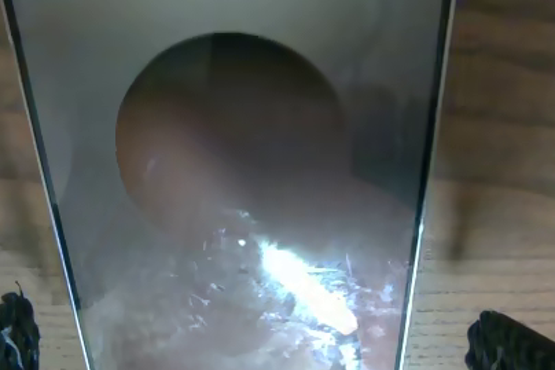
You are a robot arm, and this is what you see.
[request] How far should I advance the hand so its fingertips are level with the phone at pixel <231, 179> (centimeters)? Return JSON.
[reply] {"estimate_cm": 1.1}
